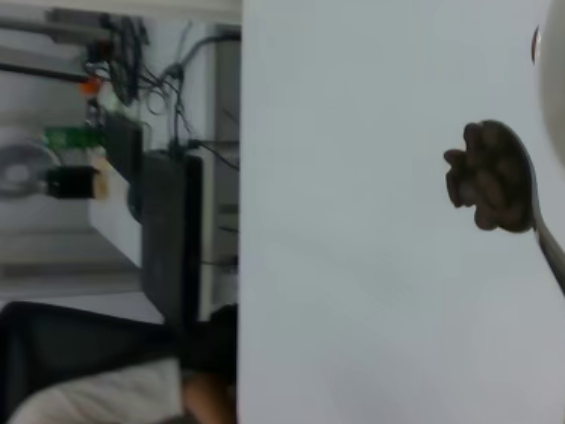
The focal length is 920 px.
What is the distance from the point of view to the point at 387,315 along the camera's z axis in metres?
0.572

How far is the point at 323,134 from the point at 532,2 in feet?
0.895

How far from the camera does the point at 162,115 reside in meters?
1.598

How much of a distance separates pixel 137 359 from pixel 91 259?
4.318 ft

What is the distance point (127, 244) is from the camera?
2027mm

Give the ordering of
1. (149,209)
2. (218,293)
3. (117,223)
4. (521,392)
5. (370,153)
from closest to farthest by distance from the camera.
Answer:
(521,392)
(370,153)
(218,293)
(149,209)
(117,223)

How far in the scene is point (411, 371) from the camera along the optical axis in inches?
21.43

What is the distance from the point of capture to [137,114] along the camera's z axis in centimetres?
184.0

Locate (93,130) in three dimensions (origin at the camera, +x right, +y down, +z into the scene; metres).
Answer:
(-0.494, -0.213, 2.417)

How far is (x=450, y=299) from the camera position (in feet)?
1.623

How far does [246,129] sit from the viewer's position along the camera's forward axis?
2.804 ft

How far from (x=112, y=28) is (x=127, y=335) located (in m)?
0.948

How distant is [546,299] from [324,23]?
12.38 inches

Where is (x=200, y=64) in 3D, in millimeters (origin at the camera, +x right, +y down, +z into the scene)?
(-122, -220, 1366)

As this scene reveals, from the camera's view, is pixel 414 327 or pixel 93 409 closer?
pixel 414 327

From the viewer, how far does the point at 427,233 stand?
1.697ft

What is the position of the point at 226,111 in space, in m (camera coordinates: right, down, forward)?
(-0.082, -0.147, 1.339)

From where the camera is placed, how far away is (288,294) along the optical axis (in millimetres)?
755

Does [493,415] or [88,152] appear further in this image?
[88,152]

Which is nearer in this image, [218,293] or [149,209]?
[218,293]

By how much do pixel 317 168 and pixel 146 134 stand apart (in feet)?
3.667

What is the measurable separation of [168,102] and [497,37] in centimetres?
116.0

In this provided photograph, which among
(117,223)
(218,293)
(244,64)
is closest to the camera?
(244,64)
